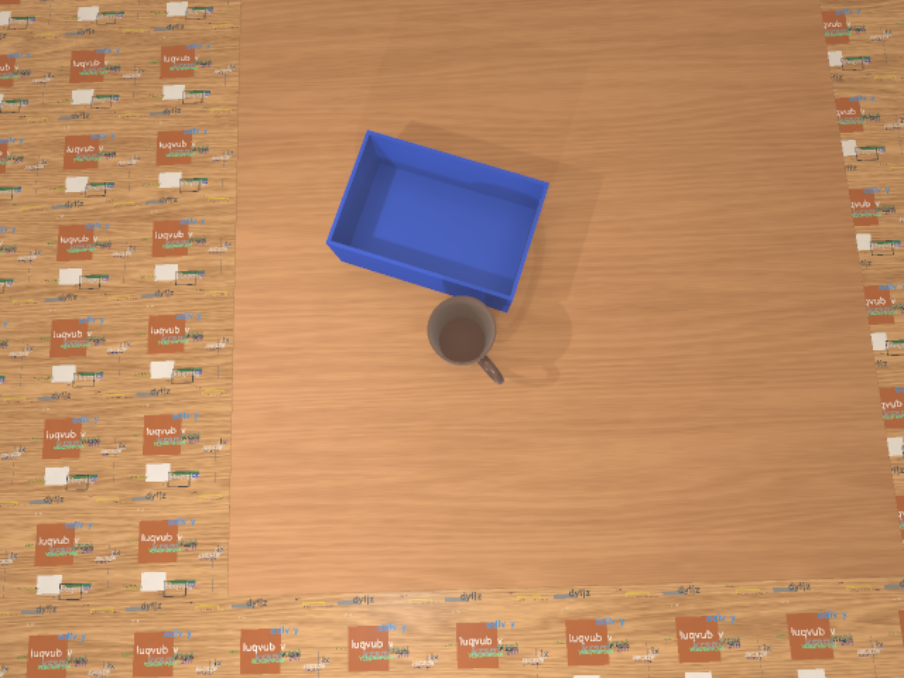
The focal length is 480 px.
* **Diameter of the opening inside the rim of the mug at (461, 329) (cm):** 7.6 centimeters
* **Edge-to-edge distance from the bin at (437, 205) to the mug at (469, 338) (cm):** 1.6 centimeters
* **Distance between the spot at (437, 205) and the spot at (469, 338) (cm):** 19.7 centimeters
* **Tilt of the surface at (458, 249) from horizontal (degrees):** 0°
